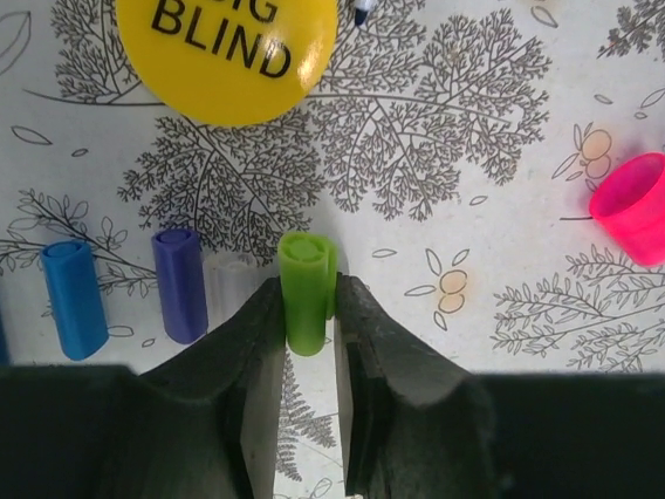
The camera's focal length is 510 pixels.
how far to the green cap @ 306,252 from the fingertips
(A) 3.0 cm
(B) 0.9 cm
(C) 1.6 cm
A

